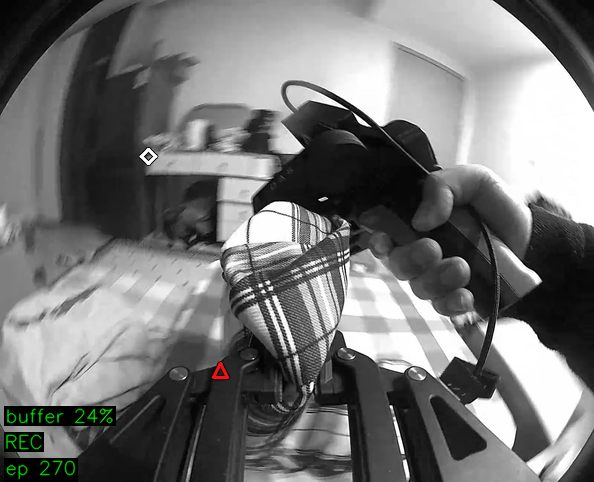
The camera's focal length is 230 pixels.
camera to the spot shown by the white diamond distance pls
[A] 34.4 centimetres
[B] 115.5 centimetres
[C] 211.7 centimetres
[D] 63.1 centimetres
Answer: [B]
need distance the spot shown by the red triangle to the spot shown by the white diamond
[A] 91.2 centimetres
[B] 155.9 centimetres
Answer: [B]
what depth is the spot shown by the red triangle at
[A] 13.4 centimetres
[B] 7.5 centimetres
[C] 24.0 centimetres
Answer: [B]
